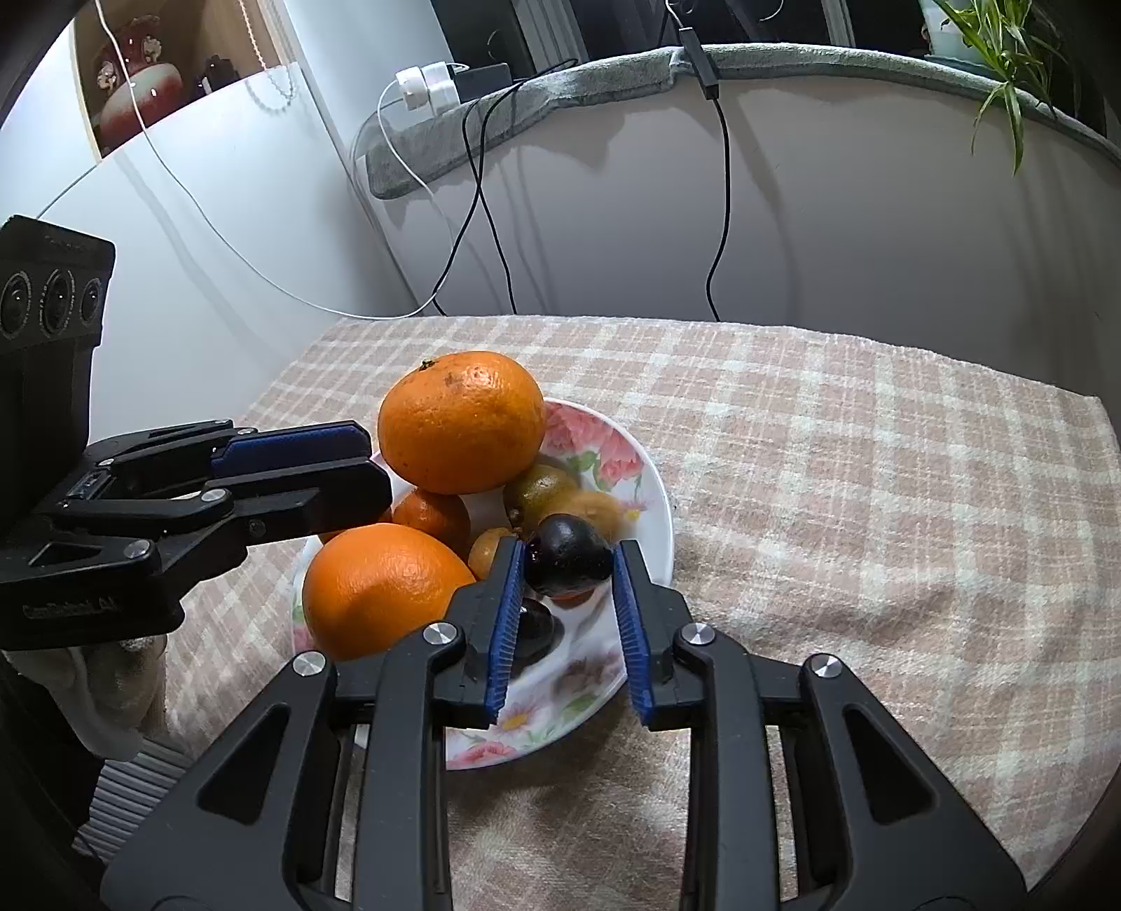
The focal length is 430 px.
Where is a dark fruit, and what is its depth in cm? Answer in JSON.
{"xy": [567, 560], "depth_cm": 11.3}
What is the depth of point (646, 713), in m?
0.067
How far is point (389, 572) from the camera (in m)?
0.128
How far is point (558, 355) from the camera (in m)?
0.300
